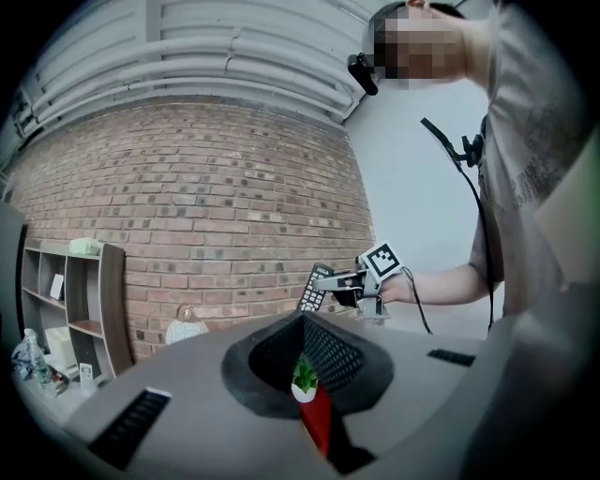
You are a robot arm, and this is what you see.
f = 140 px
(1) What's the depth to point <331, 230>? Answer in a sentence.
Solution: The scene depth at point <331, 230> is 81.4 centimeters.
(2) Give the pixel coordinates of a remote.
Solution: <313, 288>
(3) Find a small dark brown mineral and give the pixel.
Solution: I don't see a small dark brown mineral.
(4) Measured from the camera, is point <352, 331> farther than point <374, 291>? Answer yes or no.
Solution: No
